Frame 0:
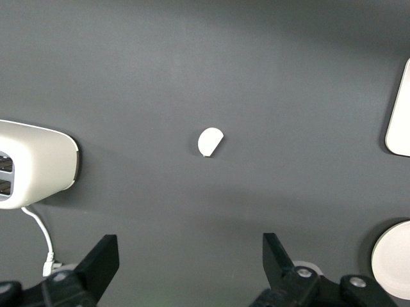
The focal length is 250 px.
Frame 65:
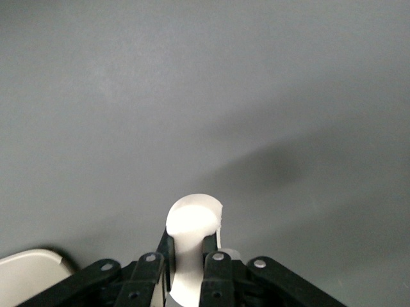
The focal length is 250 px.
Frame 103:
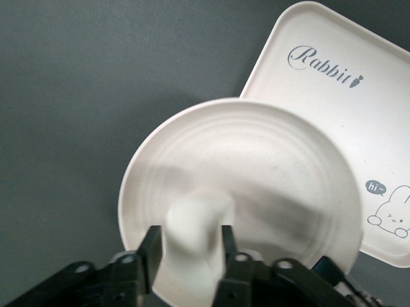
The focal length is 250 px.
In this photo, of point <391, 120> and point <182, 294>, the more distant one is point <391, 120>.
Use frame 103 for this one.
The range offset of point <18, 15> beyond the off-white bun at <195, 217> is 6.9 cm.
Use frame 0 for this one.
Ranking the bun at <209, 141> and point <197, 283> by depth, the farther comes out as point <197, 283>.
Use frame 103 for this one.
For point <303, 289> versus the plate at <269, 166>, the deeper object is the plate at <269, 166>.
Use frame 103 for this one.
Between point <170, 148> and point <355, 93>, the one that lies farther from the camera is point <355, 93>.
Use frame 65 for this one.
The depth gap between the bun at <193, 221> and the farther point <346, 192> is 24.2 cm.
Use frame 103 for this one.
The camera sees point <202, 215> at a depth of 19.7 cm.
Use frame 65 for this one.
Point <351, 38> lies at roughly 33.1 cm from the camera.
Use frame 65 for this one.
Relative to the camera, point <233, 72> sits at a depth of 33.9 cm.
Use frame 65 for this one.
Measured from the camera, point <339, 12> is 32.2 cm away.
